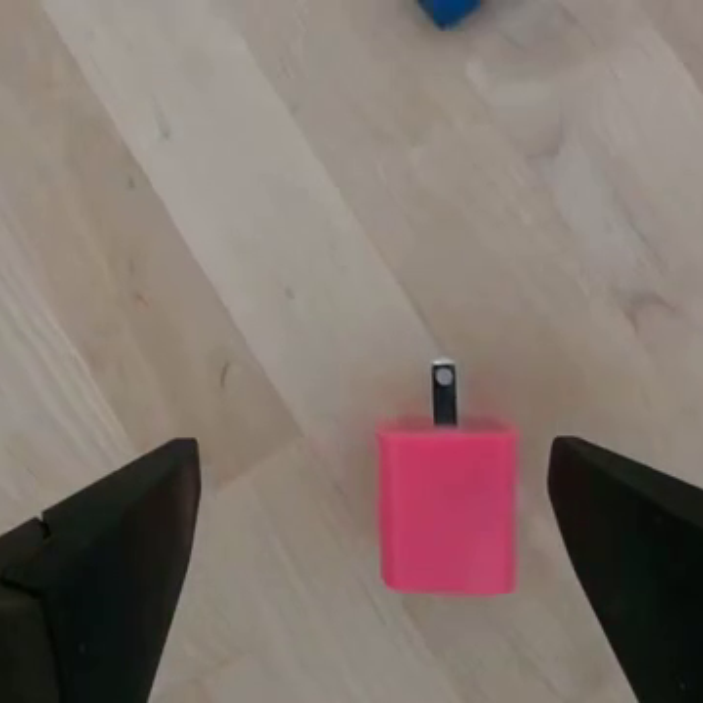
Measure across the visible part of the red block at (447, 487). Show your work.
Real size ≈ 5.7 cm
Endpoints: (447, 360), (447, 592)
Apparent size = 592 - 360 = 232 px
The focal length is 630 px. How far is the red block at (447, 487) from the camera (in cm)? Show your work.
Distance = focal length × real size / apparent size = 630 × 5.7 / 232 = 15.5 cm
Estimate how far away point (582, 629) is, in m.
0.174
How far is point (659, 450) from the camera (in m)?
0.170
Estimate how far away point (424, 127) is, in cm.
18.1
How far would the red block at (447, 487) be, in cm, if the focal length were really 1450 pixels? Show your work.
Distance = focal length × real size / apparent size = 1450 × 5.7 / 232 = 35.6 cm
